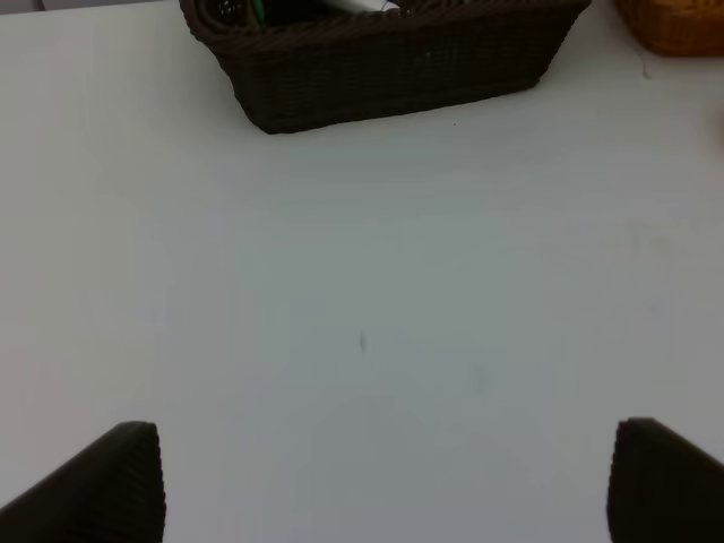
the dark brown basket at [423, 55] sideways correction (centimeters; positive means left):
-3.8
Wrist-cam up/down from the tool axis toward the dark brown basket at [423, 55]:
up
